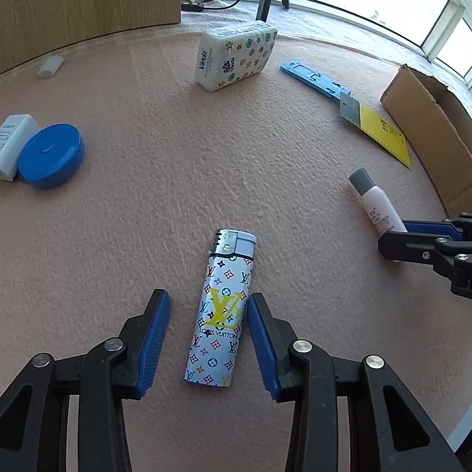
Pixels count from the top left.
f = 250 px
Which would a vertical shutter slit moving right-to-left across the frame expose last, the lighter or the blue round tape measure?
the blue round tape measure

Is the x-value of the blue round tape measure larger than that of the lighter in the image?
no

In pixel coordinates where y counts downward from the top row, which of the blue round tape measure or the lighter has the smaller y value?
the blue round tape measure

